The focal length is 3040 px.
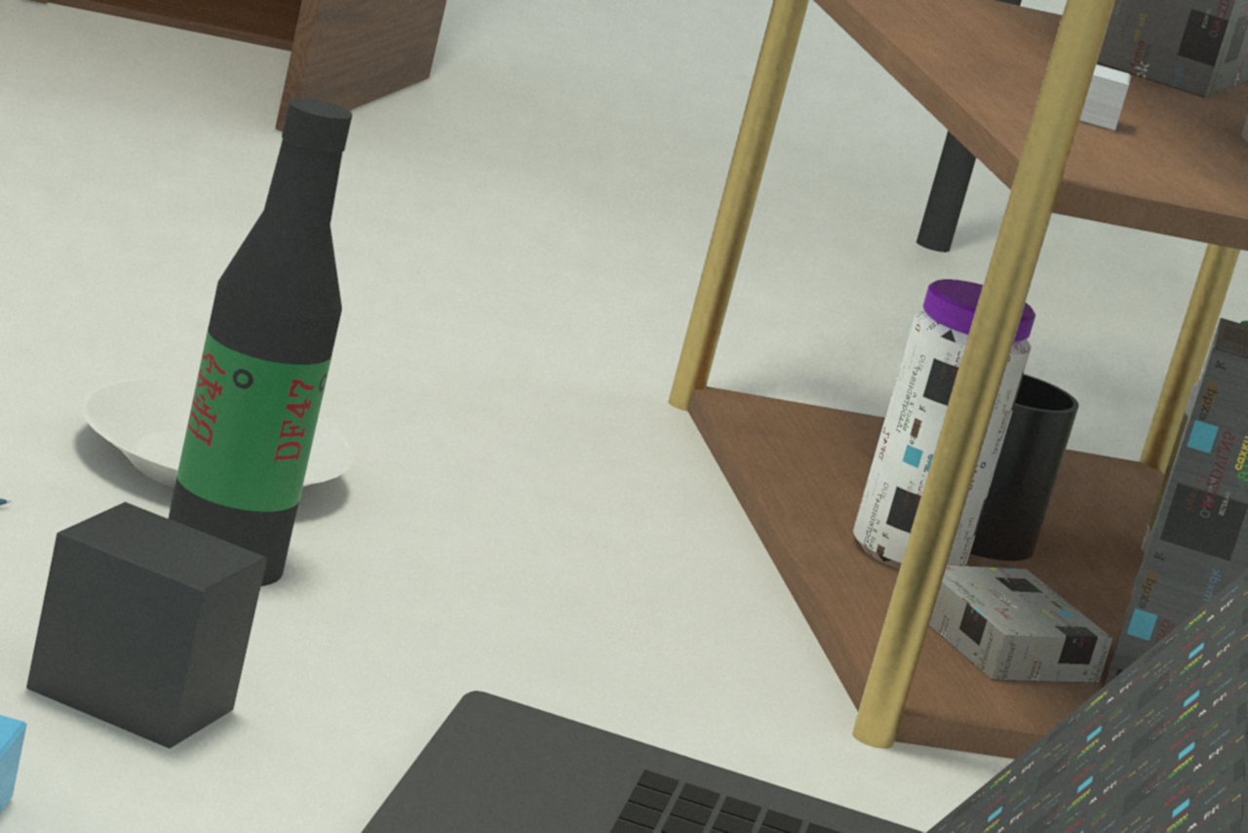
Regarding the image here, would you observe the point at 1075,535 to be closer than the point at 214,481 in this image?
No

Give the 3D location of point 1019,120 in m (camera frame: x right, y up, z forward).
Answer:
(0.194, 0.145, 1.496)

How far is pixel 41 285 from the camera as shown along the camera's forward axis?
1805 millimetres

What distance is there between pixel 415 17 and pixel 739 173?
70.0 cm

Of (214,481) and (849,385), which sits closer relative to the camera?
(214,481)

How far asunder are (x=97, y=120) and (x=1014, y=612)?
2.970 ft

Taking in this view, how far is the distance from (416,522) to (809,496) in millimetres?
259

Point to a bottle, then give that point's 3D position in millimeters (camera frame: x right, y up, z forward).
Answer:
(268, 352), at (-165, 30, 1414)

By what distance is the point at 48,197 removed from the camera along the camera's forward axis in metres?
1.976

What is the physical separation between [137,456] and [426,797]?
335mm

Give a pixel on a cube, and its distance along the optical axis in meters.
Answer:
[1105, 98], 1.523 meters

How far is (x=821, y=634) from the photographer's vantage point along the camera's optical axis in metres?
1.566

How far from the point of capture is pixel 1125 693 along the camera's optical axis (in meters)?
1.279

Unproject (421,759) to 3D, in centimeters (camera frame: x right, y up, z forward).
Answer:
(-8.6, -14.6, 129.7)

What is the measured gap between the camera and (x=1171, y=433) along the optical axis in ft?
6.383

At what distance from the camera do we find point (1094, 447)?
6.624ft

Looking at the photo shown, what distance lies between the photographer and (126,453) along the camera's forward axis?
1.539 metres

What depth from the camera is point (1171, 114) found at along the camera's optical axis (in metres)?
1.613
